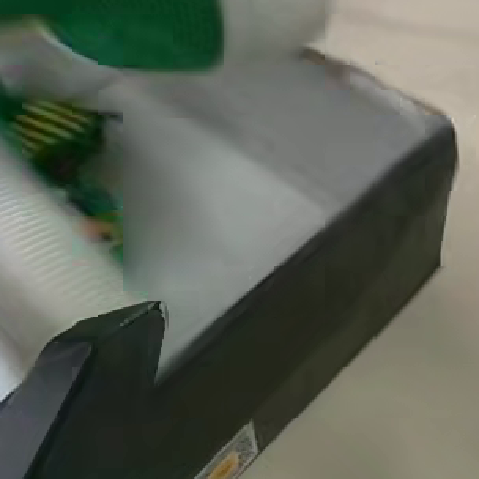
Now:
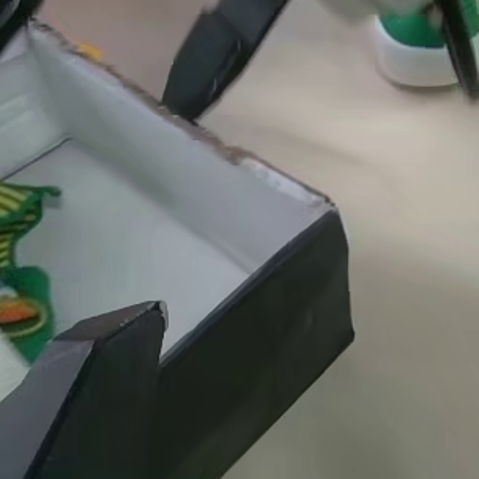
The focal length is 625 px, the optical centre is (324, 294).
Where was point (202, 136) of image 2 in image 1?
moved
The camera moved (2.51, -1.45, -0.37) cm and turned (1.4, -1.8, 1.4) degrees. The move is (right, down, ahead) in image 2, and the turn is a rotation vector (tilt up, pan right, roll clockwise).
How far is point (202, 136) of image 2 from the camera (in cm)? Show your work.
Same point in image 1: it moved, so can't triangulate
Depth ≈ 17.8 cm
